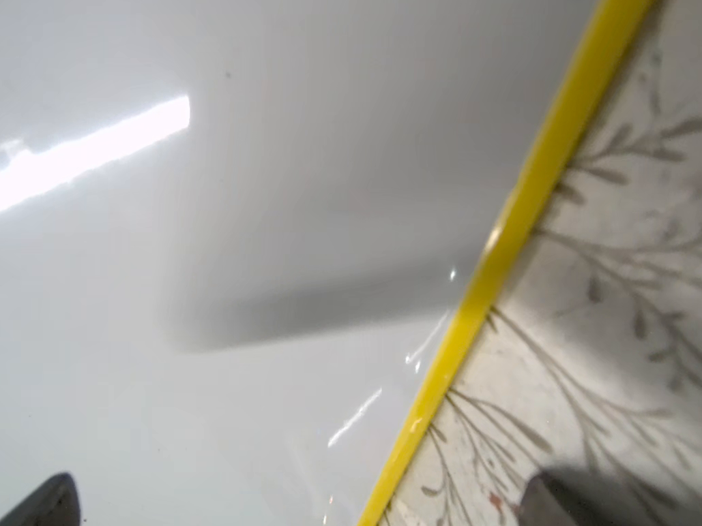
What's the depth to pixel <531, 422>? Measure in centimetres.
9.6
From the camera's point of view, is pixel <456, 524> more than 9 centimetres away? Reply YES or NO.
YES
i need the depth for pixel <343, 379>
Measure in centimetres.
12.0
